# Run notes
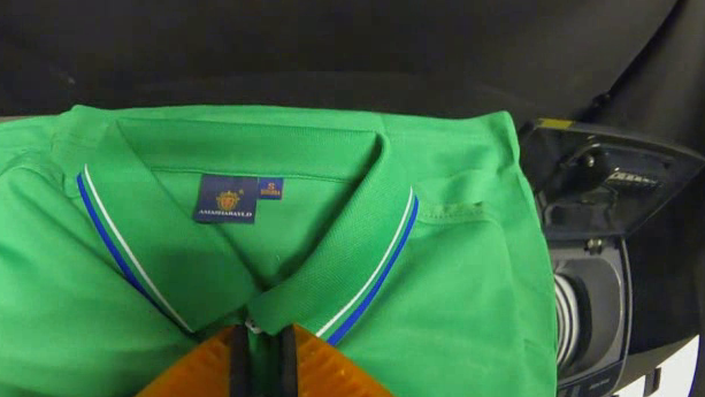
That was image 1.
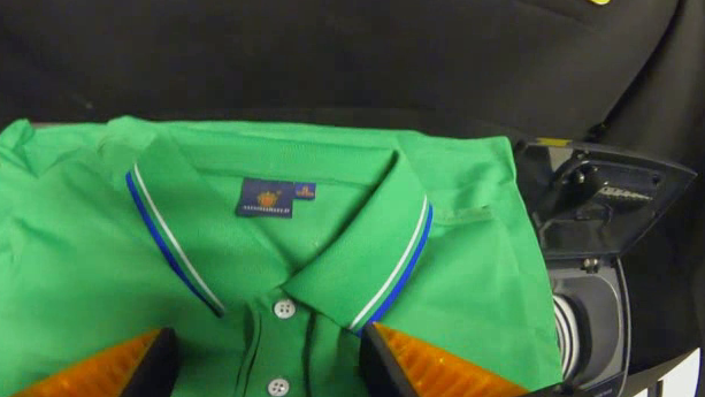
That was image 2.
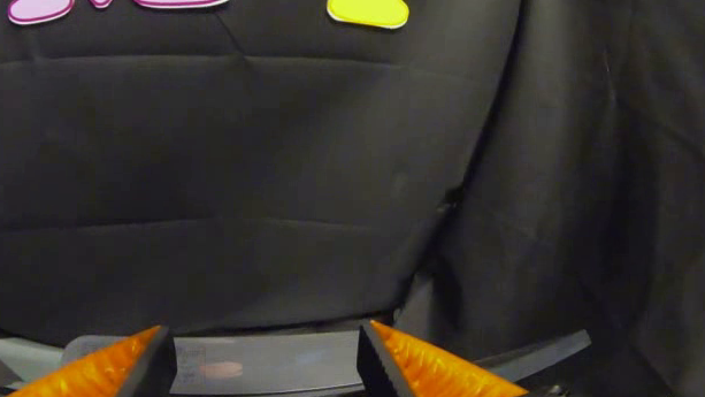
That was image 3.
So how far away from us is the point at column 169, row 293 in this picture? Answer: 70 centimetres
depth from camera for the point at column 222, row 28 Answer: 45 centimetres
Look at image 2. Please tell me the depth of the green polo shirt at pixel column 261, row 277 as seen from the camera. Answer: 18 centimetres
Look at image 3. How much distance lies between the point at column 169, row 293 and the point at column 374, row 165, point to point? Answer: 52 centimetres
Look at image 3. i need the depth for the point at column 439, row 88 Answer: 65 centimetres
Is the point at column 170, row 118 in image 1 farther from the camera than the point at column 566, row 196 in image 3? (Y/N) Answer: N
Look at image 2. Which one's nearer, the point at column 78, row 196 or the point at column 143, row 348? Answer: The point at column 143, row 348
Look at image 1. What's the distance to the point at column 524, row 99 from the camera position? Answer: 90 centimetres
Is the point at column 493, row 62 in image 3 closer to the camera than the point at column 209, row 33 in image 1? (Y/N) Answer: N
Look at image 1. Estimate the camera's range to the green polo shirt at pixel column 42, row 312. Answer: 12 centimetres
